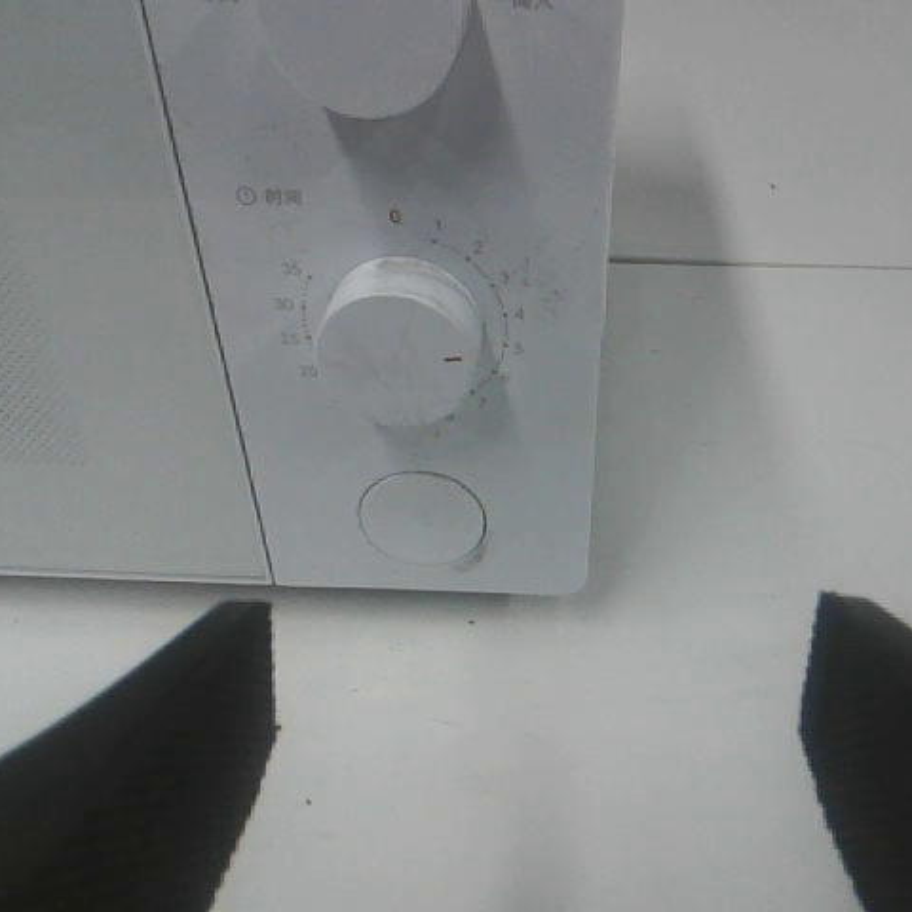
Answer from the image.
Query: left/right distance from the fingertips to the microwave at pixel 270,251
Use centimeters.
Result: From here, 5.9 cm to the left.
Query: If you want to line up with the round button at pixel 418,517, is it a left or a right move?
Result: For the round button at pixel 418,517, it's left.
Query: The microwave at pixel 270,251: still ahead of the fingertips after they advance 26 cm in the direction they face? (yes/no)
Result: no
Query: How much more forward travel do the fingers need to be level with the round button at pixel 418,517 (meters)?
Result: The round button at pixel 418,517 is 0.136 m ahead.
